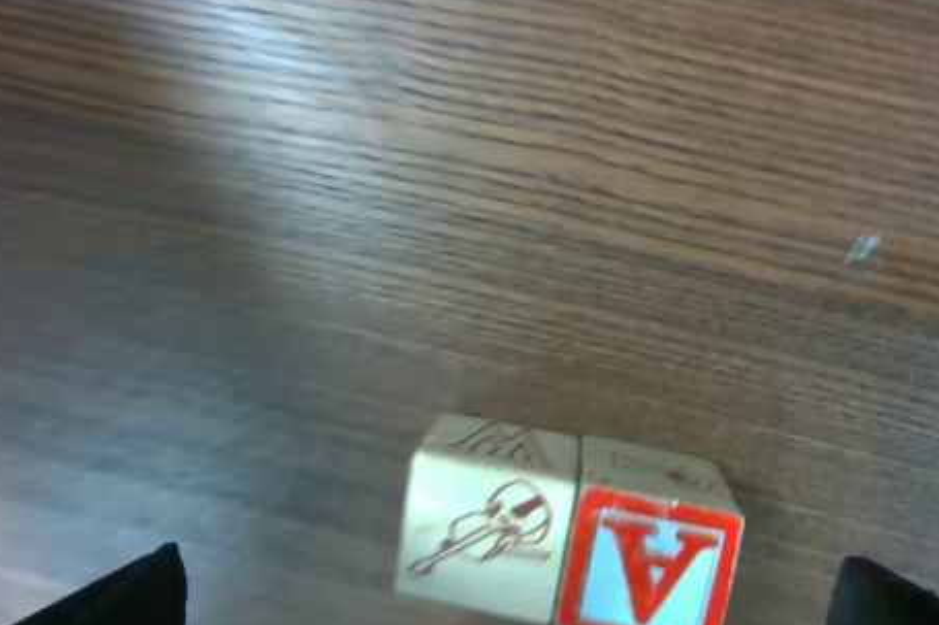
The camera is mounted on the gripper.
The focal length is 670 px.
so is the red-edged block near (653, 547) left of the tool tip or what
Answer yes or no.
No
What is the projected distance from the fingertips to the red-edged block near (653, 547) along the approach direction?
About 2.5cm along the axis.
